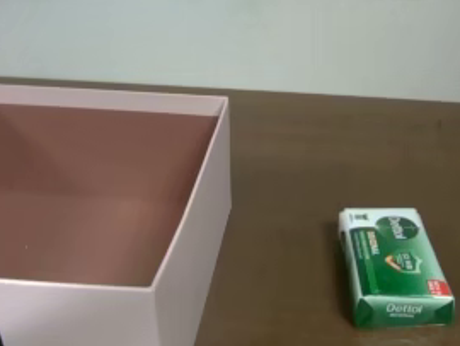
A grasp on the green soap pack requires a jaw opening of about 5.5 centimeters.
